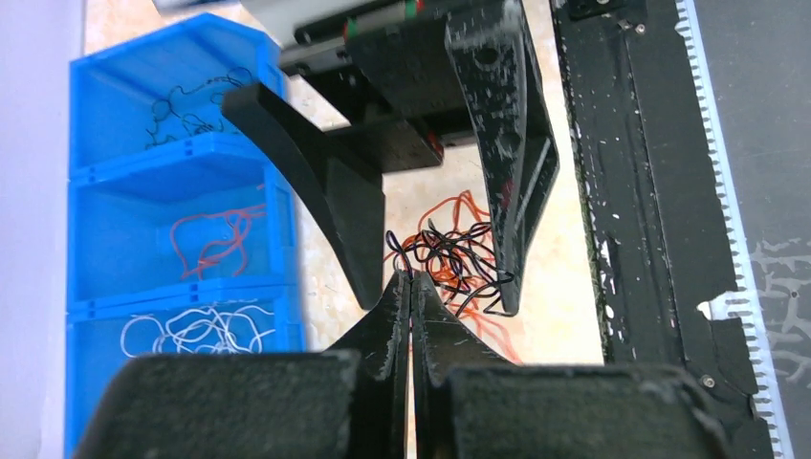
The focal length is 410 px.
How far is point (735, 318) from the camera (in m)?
0.370
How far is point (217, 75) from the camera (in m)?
0.543
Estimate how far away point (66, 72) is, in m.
0.665
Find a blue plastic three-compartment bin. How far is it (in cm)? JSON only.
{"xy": [181, 220], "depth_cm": 55.5}
